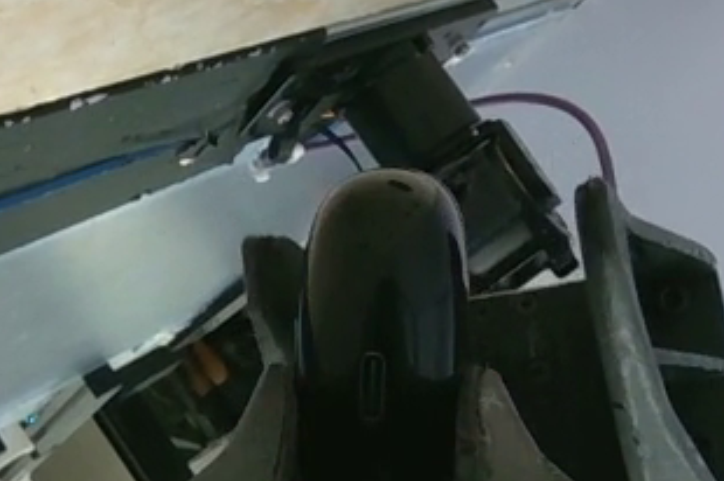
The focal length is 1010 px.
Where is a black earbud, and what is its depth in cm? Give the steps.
Position in the image: (381, 328)
Endpoints: (297, 361), (465, 361)
Size in pixels = 465 − 297 = 168 px
Physical size ≈ 2.2 cm
Depth = focal length × physical size ÷ size in pixels = 1010 × 2.2 ÷ 168 = 13.2 cm
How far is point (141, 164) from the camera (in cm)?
46.8
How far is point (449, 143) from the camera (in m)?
0.54
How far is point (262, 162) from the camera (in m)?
0.61
